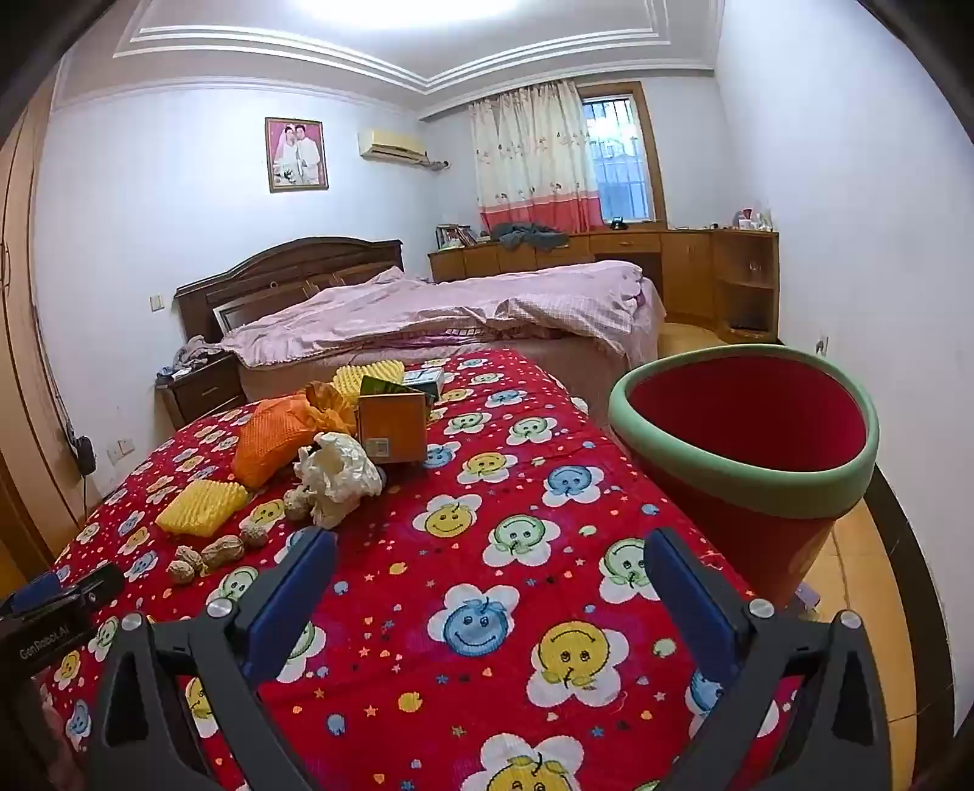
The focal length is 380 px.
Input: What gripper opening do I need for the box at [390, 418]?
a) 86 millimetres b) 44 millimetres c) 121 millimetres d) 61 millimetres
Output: b
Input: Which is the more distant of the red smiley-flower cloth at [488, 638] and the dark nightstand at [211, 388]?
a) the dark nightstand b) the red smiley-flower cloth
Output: a
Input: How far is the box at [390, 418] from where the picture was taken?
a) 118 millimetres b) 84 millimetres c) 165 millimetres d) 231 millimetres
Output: d
